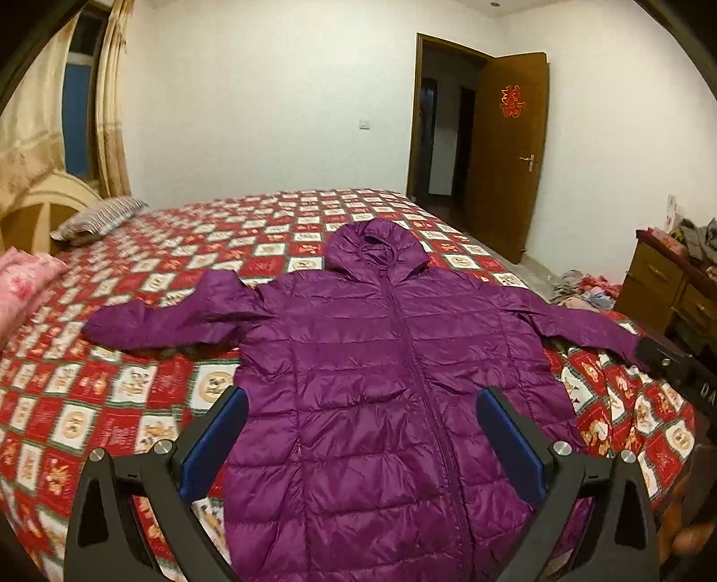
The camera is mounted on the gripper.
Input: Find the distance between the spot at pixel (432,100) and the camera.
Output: 2.429 metres
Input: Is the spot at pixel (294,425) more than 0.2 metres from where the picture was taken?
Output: Yes
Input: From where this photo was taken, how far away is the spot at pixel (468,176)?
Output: 2.310 metres
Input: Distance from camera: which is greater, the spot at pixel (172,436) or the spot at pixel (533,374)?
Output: The spot at pixel (533,374)
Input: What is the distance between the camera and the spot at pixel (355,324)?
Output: 0.385 metres
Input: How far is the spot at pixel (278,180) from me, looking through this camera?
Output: 1.808 metres
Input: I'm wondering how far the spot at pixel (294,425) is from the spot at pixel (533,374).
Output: 0.288 metres
